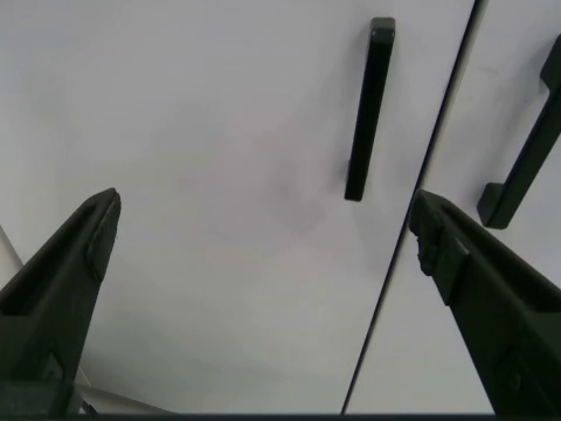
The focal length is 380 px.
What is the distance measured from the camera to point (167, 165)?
0.271 metres

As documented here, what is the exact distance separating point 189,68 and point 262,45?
0.157 ft

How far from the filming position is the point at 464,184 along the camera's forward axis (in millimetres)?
228

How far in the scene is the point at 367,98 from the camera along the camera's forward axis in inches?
7.68

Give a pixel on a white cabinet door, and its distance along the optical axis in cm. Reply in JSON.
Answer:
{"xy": [219, 176], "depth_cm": 26.6}

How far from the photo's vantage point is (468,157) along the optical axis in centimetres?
21.8

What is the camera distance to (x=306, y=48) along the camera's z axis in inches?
8.03

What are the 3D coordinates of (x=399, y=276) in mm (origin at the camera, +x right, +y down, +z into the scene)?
(82, 47, 278)

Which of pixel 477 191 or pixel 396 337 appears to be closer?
pixel 477 191

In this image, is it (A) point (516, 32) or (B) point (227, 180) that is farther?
(B) point (227, 180)

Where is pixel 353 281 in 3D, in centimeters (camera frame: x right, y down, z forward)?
(5.3, 5.3, 29.2)

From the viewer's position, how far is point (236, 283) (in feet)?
1.076

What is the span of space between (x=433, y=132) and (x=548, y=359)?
16.3 centimetres

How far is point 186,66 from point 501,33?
162 millimetres

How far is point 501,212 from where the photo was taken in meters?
0.209

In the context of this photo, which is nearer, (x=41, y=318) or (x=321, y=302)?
(x=41, y=318)

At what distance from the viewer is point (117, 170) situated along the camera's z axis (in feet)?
0.941

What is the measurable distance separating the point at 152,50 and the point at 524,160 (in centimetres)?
20.6
